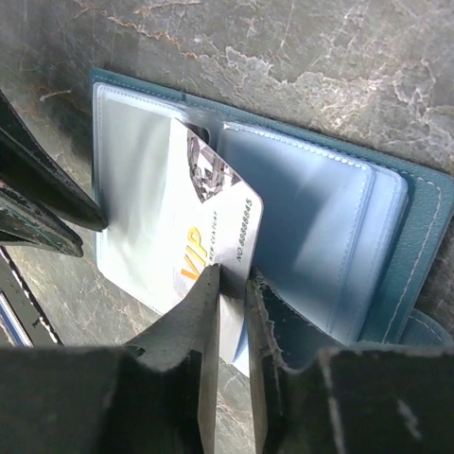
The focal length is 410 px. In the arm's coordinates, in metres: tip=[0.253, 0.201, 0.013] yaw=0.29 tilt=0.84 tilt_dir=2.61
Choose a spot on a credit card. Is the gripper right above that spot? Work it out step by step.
Credit card: at (203, 222)
Where the gripper would land: (253, 264)
Error right in the picture ≈ -0.010 m
Error up in the picture ≈ 0.019 m
Picture right, in the arm's axes = (cos(yaw), sin(yaw)) = (cos(0.29), sin(0.29)) = (0.958, 0.286)
Picture up, in the arm's axes = (-sin(yaw), cos(yaw)) = (-0.286, 0.958)
Move = error right * picture right + error up * picture up = -0.010 * (0.958, 0.286) + 0.019 * (-0.286, 0.958) = (-0.015, 0.015) m
Target = tip + move = (0.253, 0.201) + (-0.015, 0.015) = (0.238, 0.216) m
Length of the move = sqrt((-0.015)^2 + 0.015^2) = 0.021 m
Lined up (within 0.02 m)? 0.021 >= 0.02, so no
